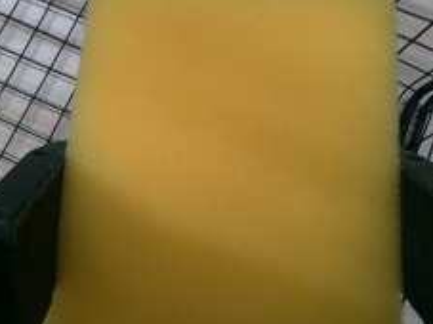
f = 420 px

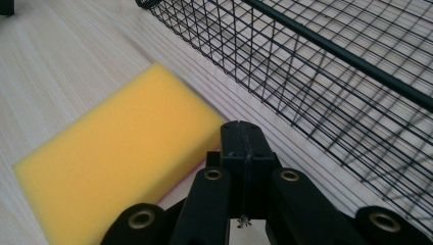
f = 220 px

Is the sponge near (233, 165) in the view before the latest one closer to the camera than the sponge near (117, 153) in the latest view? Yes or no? yes
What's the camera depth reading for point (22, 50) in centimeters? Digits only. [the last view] 22
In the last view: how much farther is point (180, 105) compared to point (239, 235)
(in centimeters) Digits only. 2
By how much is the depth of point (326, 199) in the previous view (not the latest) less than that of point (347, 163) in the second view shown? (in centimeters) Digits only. 6
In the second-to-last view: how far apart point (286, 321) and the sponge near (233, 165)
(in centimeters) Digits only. 3
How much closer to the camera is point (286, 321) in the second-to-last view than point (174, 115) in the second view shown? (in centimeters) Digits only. 5
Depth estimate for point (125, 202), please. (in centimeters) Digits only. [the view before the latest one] 8
